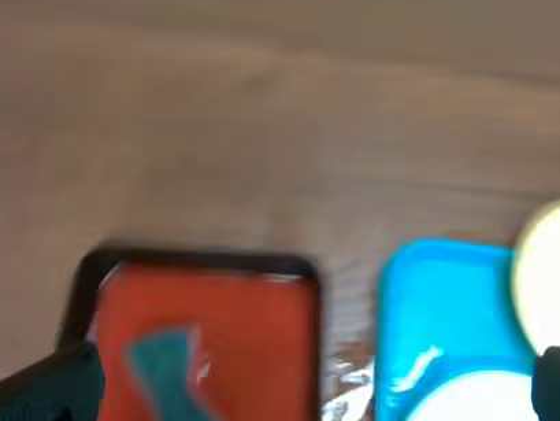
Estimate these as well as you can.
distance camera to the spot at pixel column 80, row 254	39 cm
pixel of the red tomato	not in the image
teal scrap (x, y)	column 160, row 364
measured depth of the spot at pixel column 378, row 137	46 cm
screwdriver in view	no
